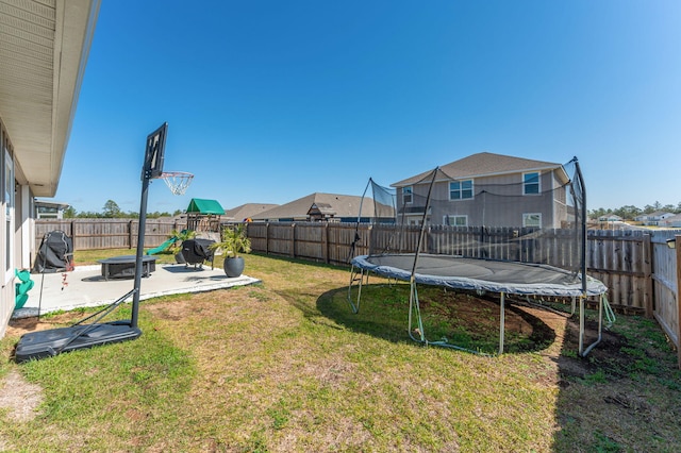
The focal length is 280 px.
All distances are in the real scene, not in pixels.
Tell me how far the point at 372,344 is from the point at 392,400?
1088 mm

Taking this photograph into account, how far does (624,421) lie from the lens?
202 cm

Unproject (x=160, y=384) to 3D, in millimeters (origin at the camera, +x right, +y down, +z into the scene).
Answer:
(-1545, 1354, 2395)

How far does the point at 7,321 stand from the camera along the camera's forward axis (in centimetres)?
367

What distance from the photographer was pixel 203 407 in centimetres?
210

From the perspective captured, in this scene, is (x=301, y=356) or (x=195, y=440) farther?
(x=301, y=356)

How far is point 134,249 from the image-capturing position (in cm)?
1395

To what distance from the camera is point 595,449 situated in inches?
68.6

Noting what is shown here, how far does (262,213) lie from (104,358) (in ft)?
108

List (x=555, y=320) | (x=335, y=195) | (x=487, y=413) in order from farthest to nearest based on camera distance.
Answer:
(x=335, y=195) > (x=555, y=320) > (x=487, y=413)

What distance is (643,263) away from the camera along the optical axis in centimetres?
458

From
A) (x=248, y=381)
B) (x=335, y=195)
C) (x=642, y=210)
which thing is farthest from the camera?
(x=642, y=210)

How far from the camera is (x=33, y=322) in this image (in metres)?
3.80

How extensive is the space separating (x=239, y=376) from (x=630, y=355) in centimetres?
420

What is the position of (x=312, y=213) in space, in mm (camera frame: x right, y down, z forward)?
(-2704, -1275, 26797)

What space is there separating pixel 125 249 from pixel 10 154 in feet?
38.3

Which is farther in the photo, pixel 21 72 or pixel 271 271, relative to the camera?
pixel 271 271

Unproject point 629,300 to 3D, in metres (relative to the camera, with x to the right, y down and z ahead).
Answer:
(4.83, 1.24, 4.68)

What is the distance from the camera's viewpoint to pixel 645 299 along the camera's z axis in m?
4.51

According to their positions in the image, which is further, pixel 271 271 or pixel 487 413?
pixel 271 271

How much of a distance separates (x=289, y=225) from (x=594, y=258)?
959 centimetres

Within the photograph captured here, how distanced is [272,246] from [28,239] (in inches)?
299

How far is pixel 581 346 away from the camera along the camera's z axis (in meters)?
3.02
